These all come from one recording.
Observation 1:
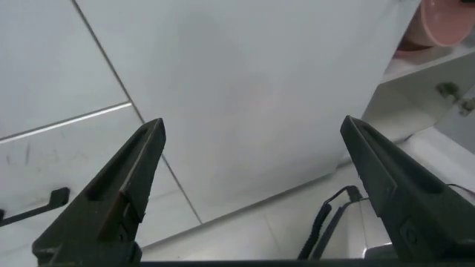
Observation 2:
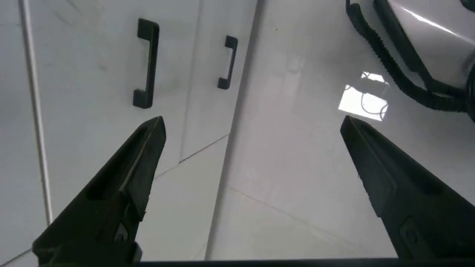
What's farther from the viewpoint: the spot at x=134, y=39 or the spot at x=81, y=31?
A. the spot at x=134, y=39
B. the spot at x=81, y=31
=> A
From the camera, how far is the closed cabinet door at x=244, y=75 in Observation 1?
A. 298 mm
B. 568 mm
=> A
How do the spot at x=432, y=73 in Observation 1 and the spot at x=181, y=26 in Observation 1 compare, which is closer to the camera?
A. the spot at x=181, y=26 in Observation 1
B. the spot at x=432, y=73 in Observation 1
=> A
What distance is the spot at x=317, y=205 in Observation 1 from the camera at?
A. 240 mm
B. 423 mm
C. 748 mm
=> C
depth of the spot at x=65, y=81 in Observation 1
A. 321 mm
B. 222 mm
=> B
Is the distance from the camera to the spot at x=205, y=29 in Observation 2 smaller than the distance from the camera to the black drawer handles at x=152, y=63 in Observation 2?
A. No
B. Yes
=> A
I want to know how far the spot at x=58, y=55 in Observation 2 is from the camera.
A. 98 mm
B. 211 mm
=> B
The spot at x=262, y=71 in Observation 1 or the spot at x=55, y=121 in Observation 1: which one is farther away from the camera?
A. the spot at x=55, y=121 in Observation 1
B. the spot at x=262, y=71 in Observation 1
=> B
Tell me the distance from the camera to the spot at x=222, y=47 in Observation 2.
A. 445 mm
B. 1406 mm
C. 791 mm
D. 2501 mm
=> A
